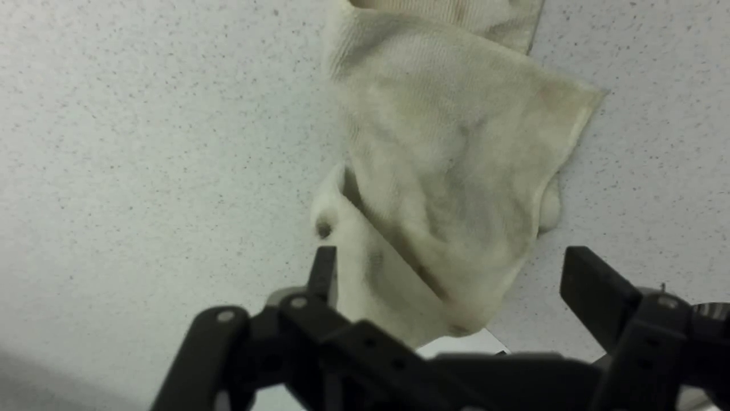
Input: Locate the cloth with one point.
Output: (456, 131)
